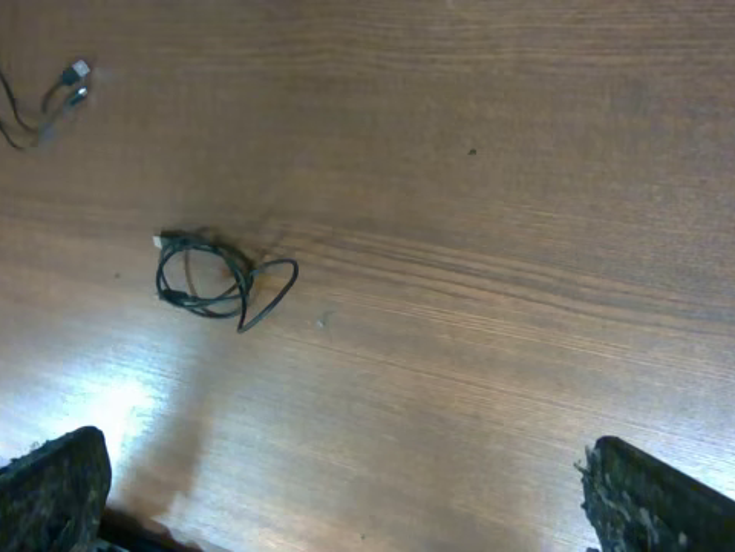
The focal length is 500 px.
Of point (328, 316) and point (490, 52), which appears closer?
point (490, 52)

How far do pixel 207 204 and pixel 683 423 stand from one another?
42.5 cm

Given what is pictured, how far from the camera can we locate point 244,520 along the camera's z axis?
0.485m

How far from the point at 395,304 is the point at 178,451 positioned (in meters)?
0.284

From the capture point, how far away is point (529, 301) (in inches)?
14.88

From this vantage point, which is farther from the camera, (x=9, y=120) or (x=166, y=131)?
(x=9, y=120)

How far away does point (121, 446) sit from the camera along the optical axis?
530 mm

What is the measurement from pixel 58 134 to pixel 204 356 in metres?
0.292

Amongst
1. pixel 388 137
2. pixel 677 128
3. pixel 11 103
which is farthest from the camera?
pixel 11 103

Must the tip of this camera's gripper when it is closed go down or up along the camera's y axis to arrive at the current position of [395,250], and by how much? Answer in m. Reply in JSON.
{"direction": "up", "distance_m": 0.055}

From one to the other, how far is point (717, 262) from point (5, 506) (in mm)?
393

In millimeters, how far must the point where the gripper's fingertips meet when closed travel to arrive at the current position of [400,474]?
358

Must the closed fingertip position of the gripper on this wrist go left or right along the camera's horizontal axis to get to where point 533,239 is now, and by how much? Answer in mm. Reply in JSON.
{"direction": "right", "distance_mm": 126}

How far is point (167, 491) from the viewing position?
51.4 centimetres

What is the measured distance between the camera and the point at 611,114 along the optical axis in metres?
0.349

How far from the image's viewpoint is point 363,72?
0.405m

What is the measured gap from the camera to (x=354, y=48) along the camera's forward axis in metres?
0.406

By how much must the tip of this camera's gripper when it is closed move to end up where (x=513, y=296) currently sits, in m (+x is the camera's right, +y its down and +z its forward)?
(0.114, -0.019, 0.287)

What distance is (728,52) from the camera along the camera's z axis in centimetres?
32.4

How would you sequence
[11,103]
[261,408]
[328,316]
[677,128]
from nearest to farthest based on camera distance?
[677,128] < [328,316] < [261,408] < [11,103]

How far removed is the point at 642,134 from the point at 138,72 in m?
0.447

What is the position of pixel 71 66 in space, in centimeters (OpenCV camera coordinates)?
(-31.1, -21.9, 50.8)

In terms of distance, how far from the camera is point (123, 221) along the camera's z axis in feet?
1.648

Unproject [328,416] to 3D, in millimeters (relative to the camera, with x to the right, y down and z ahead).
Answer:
(-35, 125, 443)

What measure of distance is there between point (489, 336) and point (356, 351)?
4.44 inches

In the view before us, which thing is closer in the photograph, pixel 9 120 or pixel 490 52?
pixel 490 52

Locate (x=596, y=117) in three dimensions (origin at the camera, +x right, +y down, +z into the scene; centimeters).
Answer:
(16.0, -11.1, 35.2)
